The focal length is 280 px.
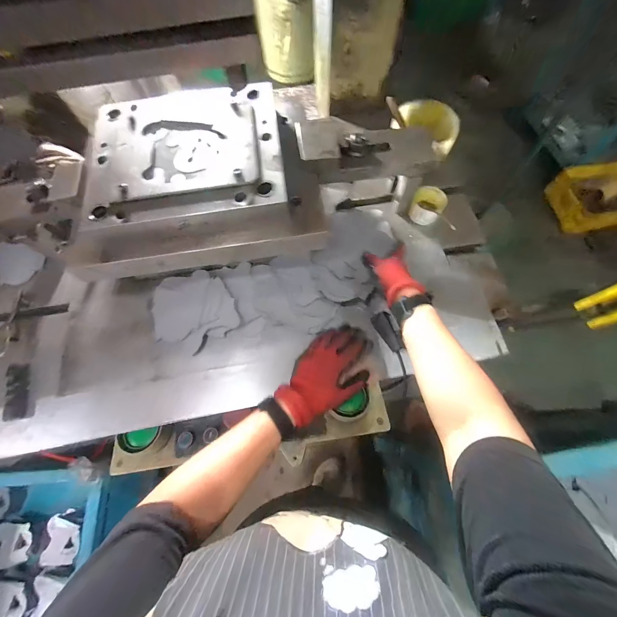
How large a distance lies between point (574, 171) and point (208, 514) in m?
2.266

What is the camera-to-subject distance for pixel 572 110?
149.8 centimetres

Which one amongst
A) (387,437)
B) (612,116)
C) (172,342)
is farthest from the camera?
(612,116)

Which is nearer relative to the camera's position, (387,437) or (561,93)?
(387,437)

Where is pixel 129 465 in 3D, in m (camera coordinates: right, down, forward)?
(-0.359, 0.315, 0.569)

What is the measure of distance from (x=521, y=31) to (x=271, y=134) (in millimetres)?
1963

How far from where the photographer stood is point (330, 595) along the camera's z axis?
22.9 cm

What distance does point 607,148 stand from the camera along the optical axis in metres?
1.470

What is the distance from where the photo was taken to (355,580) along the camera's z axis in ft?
0.771

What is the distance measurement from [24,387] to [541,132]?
2490 mm

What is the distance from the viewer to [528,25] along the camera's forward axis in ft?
4.822

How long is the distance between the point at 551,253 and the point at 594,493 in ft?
5.891

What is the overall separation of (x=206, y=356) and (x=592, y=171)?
2177 millimetres

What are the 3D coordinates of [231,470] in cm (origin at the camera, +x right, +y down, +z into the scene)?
(-9.0, 18.9, 33.0)

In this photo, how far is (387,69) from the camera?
69.5 centimetres

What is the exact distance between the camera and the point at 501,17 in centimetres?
153.3

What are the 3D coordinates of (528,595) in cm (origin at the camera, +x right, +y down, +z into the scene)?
(13.7, 17.9, 17.7)

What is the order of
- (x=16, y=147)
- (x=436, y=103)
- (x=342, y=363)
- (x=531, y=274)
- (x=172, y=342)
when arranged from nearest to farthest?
(x=342, y=363) < (x=172, y=342) < (x=436, y=103) < (x=16, y=147) < (x=531, y=274)

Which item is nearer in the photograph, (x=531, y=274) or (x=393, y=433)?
(x=393, y=433)

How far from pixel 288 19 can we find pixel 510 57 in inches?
52.39

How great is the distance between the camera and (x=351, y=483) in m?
1.190

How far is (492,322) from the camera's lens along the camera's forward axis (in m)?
0.551

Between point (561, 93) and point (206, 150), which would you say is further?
point (561, 93)
